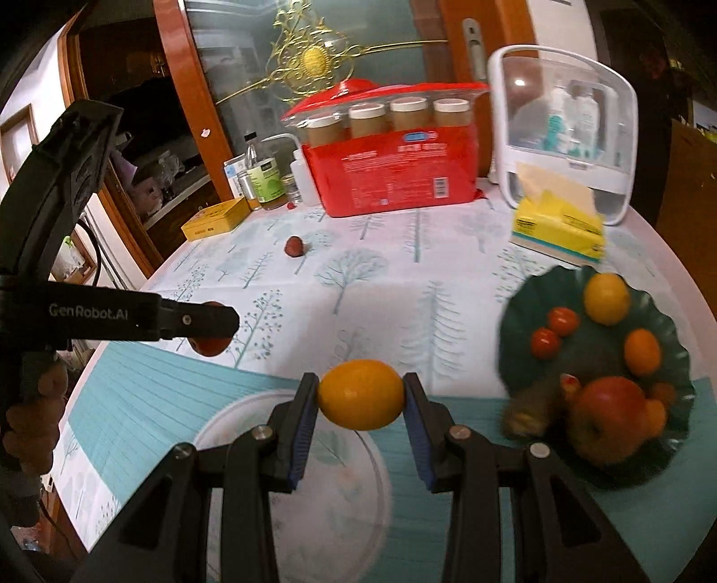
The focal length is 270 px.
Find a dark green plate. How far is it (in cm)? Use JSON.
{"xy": [561, 286], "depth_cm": 23.9}
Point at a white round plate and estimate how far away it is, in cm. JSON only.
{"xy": [330, 527], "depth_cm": 15.4}
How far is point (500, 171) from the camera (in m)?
0.374
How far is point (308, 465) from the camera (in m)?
0.194
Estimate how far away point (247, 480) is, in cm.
5.6
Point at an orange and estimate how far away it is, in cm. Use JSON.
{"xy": [359, 393], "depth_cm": 10.1}
